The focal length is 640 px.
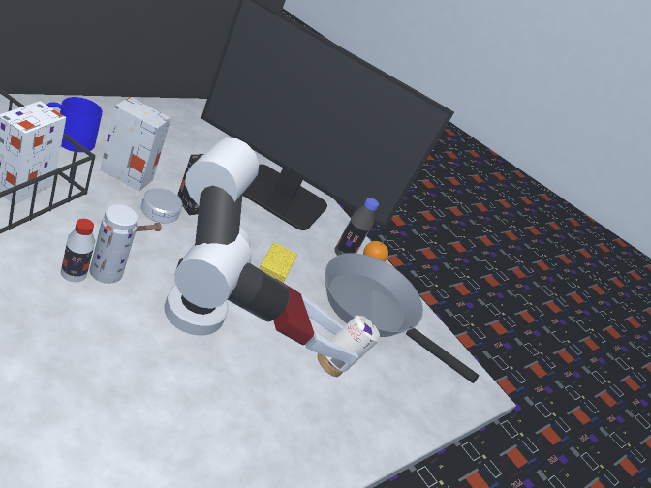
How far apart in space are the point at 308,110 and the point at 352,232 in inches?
11.91

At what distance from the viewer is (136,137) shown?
1.353 m

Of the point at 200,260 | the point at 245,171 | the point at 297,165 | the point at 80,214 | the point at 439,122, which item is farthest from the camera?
the point at 297,165

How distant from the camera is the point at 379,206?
5.039 feet

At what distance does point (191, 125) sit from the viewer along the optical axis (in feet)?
5.655

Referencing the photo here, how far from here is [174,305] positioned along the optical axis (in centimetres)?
116.2

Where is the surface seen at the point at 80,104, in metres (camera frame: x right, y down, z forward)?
(-0.560, -0.320, 1.454)

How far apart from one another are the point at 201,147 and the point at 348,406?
81.1 cm

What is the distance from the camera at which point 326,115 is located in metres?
1.480

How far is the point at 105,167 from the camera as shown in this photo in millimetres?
1416

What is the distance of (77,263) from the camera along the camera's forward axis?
1128 mm

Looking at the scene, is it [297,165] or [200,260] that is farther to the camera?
[297,165]

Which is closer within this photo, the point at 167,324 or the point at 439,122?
the point at 167,324

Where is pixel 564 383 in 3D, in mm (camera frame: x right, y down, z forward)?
(1019, 598, 2746)

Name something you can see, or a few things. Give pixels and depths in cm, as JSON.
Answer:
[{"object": "bottle", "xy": [78, 252], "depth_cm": 111.2}, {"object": "can", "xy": [161, 205], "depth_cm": 136.1}, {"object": "monitor", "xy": [318, 118], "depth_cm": 149.1}, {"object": "box", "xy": [26, 148], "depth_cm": 117.4}]

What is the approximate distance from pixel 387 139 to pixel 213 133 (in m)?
0.534

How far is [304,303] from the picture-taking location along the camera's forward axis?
44.61 inches

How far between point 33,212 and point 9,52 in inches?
17.43
